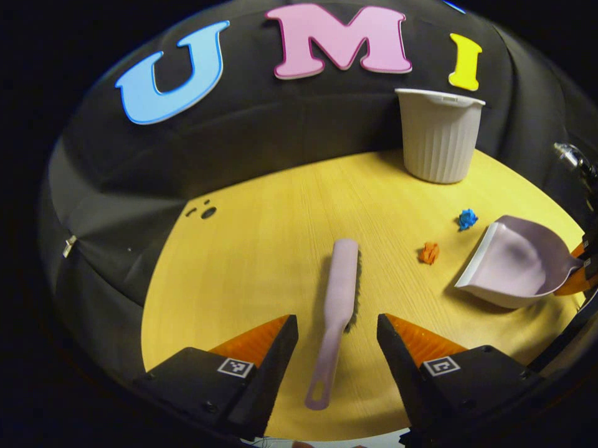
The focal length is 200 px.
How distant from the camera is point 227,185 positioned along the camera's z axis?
1.882 ft

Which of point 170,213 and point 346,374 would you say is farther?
point 170,213

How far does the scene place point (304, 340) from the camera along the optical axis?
0.230 m

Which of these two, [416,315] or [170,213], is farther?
[170,213]

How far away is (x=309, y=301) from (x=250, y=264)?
141 millimetres

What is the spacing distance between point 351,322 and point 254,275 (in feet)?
0.619

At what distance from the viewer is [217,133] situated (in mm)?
420

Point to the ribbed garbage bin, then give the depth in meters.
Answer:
[438,140], 0.311 meters

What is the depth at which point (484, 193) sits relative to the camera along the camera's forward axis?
33.1 cm

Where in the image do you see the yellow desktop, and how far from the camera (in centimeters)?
(258, 249), 38.7 centimeters

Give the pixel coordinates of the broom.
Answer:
[339, 305]

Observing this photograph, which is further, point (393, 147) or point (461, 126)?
point (393, 147)

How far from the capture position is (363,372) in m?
0.173

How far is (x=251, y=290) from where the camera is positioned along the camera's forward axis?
1.027 ft

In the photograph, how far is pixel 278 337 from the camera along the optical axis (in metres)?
0.105

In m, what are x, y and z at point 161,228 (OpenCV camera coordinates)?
(-0.497, 0.014, 0.591)

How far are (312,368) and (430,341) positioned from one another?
0.191 m

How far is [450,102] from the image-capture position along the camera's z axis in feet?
0.717

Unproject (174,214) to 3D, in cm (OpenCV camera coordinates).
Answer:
(-43.8, -3.8, 59.6)

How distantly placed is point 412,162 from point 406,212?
6.71 inches
